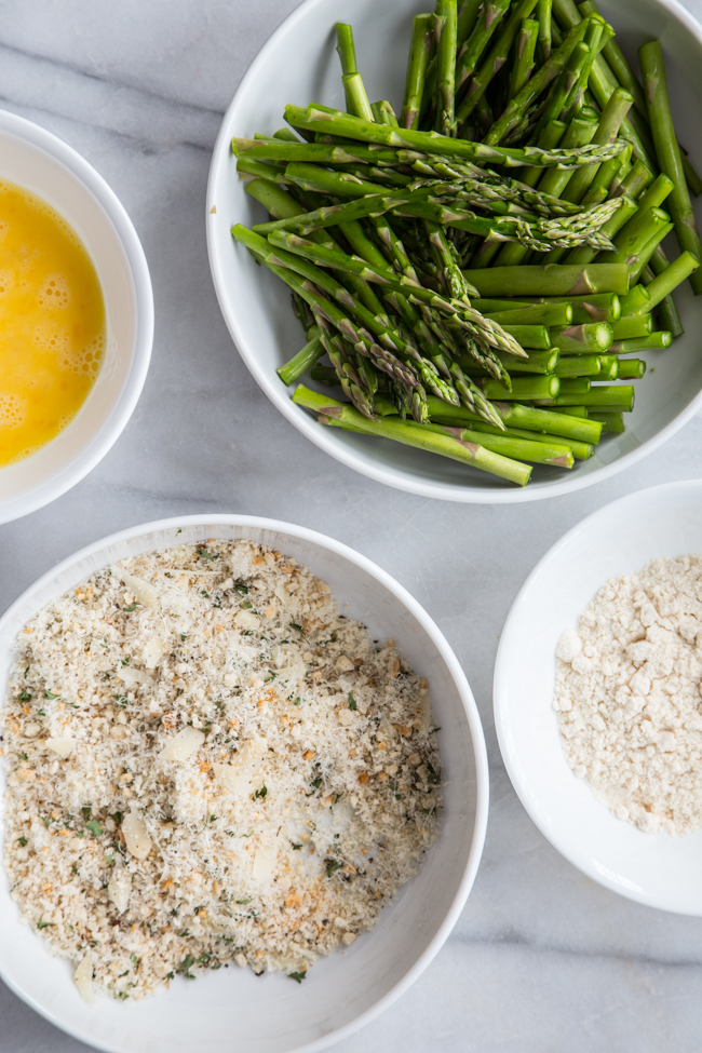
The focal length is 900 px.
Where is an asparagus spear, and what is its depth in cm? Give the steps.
Pixel: (441, 143)
Edge pixels: (285, 117), (619, 152)
Apparent size = sqrt((619 - 285)**2 + (152 - 117)**2) = 336 px
Real size ~ 13.0 cm
Depth = focal length * real size / apparent size = 900 * 13.0 / 336 = 34.8 cm
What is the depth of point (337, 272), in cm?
36.6
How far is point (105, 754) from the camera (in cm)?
37.1
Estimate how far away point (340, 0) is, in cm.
35.2
